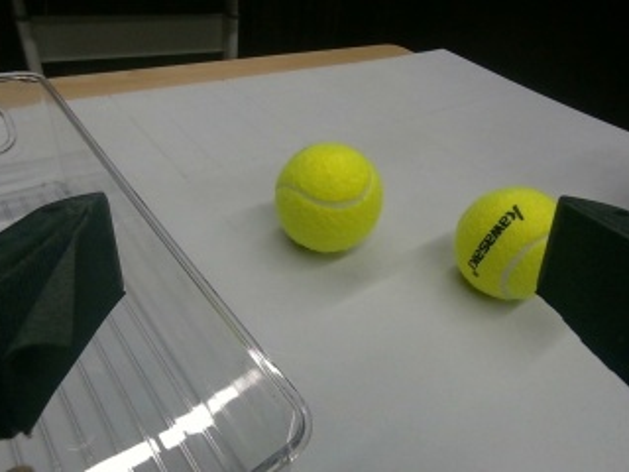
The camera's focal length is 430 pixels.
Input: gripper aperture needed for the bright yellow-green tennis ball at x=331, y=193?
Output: 6 cm.
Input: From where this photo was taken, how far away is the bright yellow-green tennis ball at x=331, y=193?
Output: 23 cm.
